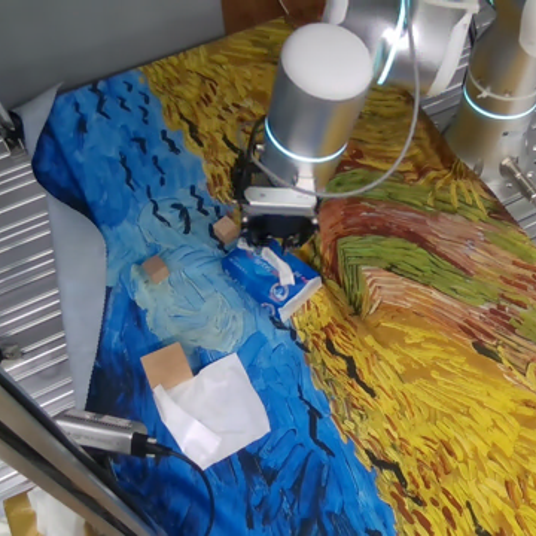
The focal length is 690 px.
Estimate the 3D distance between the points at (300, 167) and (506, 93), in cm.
43.0
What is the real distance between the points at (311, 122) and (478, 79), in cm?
45.6
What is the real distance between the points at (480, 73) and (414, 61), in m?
0.32
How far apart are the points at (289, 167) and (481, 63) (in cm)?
42.2
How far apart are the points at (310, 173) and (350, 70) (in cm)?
17.2
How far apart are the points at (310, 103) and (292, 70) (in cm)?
3.8
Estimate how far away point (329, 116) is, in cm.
71.0
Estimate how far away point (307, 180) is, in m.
0.82
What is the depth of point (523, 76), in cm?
102.4
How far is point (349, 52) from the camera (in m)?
0.66
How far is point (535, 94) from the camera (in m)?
1.07
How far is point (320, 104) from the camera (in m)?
0.69
